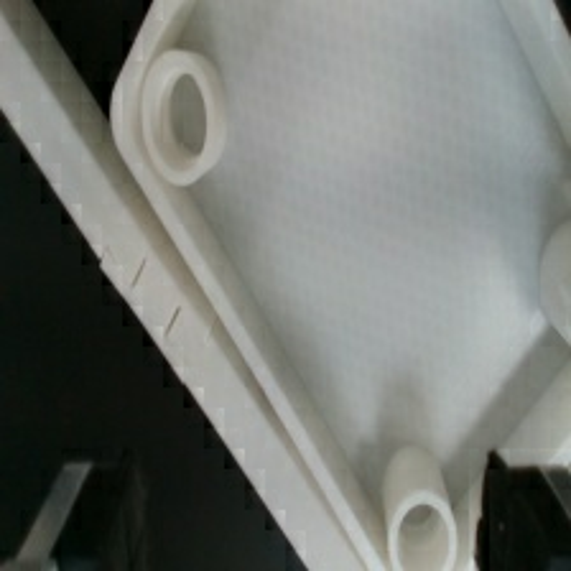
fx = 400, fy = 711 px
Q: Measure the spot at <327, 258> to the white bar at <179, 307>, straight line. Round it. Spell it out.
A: Eight centimetres
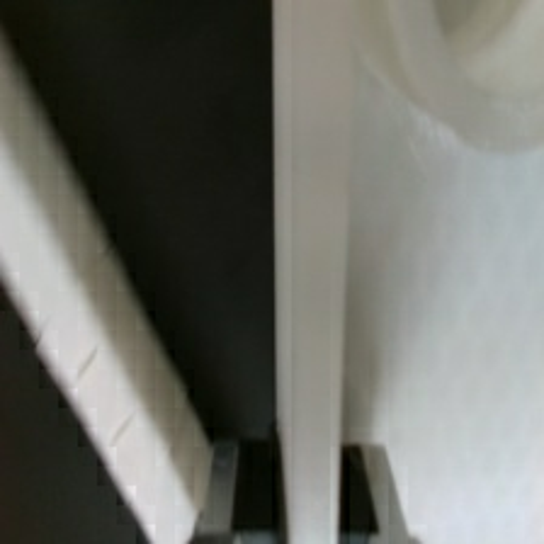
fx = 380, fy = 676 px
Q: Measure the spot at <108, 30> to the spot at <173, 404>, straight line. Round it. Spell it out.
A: Eight centimetres
